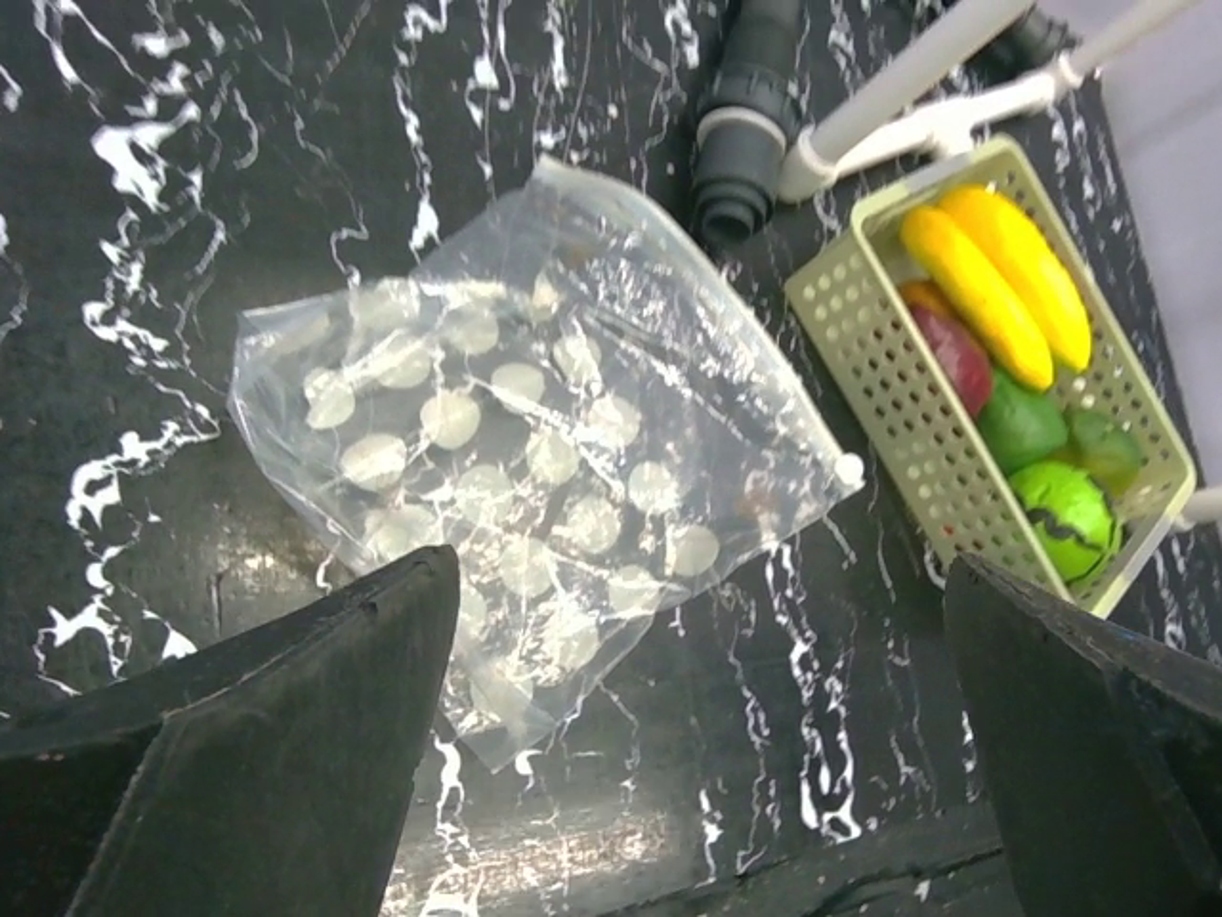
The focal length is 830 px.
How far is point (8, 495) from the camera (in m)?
0.306
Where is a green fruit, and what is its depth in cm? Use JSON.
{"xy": [1060, 495], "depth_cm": 49.9}
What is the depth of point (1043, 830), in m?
0.106
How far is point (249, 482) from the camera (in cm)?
35.1
